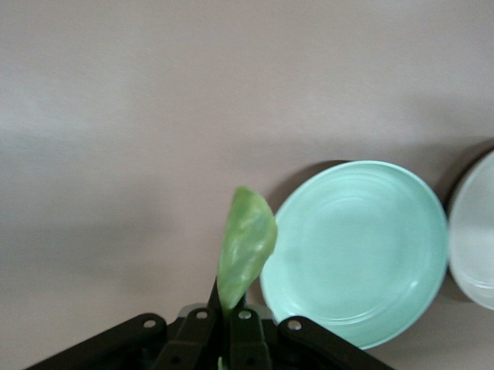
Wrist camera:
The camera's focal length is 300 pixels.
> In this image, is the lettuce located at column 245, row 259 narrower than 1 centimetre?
Nope.
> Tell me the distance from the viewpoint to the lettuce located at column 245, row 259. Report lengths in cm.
13.2
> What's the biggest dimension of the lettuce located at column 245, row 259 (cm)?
5.0
